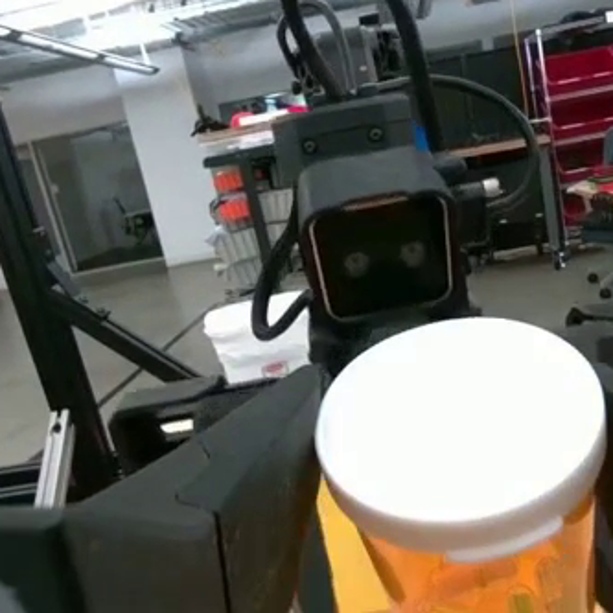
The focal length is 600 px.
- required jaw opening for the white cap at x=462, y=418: 4 cm
